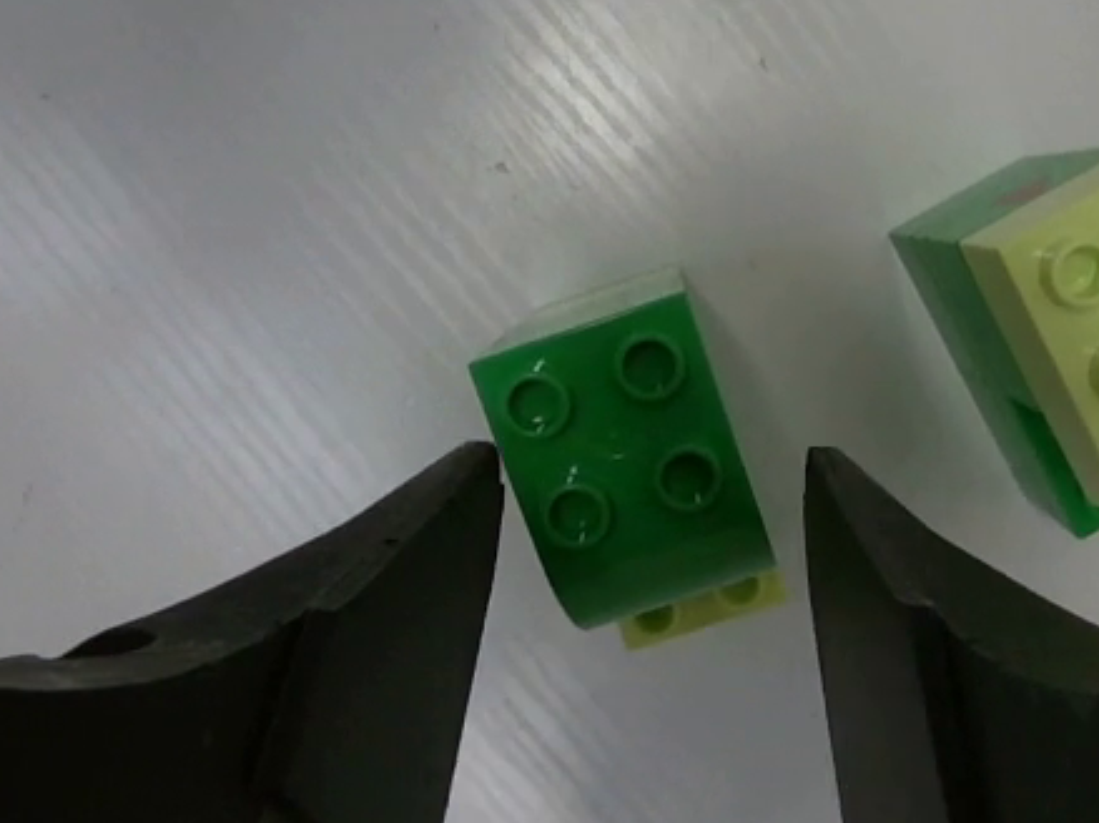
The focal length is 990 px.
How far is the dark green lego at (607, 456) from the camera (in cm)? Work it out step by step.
Actual size ≈ 3.1 cm
Endpoints: (512, 488), (726, 417)
Apparent size = √((726 - 512)² + (488 - 417)²) = 225 px
Distance = focal length × actual size / apparent size = 990 × 3.1 / 225 = 13.6 cm
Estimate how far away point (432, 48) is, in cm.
19.0
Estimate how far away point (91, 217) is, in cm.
19.3
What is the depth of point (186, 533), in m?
0.20
